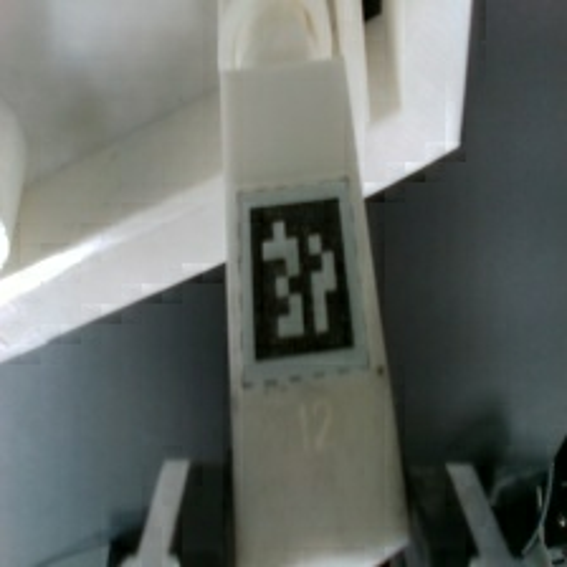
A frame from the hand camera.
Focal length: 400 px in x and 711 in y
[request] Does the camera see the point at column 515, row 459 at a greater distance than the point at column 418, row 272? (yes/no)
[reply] yes
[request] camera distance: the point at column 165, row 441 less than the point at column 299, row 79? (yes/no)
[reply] no
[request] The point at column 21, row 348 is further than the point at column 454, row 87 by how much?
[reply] 4.0 cm
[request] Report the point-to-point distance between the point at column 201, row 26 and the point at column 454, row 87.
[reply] 8.5 cm
